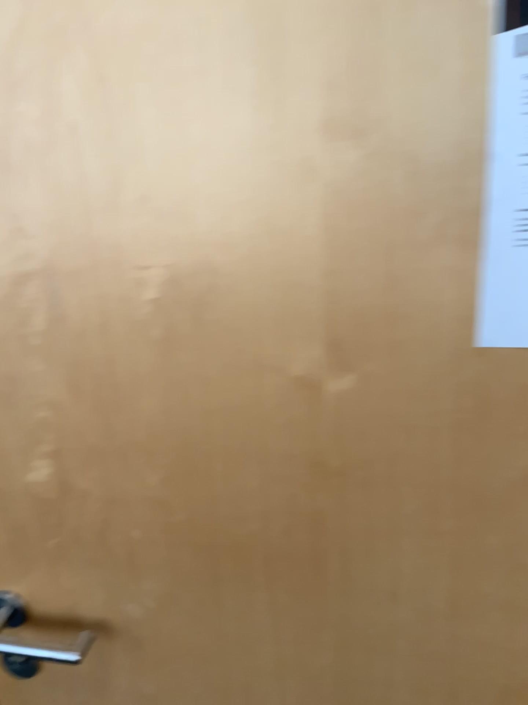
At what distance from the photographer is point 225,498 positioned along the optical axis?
66cm

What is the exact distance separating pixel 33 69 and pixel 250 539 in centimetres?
53

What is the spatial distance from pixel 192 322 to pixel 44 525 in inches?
13.0

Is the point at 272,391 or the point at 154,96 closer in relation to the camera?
the point at 154,96

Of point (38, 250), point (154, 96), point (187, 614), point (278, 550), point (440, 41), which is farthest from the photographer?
point (187, 614)

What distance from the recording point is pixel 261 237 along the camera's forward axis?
0.56 meters

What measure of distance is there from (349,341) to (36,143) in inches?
14.1

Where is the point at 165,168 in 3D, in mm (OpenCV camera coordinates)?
(-91, -165, 553)

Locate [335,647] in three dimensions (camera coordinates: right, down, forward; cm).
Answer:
(9, 35, 70)

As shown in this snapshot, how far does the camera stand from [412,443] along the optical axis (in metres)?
0.59

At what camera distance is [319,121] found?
51 cm

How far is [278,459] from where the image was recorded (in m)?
0.63

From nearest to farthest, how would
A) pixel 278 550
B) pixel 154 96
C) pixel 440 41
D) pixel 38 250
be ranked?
pixel 440 41 < pixel 154 96 < pixel 38 250 < pixel 278 550

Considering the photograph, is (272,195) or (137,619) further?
(137,619)

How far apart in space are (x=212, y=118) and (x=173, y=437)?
0.33m

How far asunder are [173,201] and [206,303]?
0.34ft

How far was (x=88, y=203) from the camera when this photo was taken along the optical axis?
58 cm

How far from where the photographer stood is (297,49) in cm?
50

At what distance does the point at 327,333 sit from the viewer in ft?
1.89

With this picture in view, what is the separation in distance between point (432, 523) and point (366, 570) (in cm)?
9

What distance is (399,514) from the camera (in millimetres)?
625

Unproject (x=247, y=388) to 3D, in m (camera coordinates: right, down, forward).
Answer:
(-0.02, 0.04, 0.61)

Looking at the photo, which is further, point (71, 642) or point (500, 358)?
point (71, 642)
